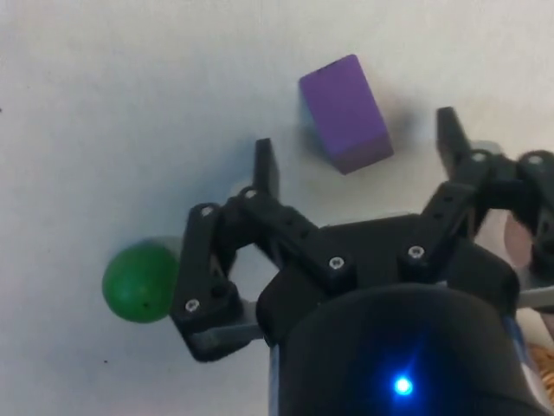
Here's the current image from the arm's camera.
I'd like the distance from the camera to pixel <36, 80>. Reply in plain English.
9.8 in, roughly.

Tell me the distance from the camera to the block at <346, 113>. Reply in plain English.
I'd say 9.2 in.

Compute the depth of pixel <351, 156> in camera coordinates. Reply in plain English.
I'd estimate 9.7 in.

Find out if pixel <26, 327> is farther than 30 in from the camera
No

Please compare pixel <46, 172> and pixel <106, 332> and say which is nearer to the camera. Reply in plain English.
Closer: pixel <46, 172>

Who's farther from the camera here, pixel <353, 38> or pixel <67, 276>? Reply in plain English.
It would be pixel <67, 276>.

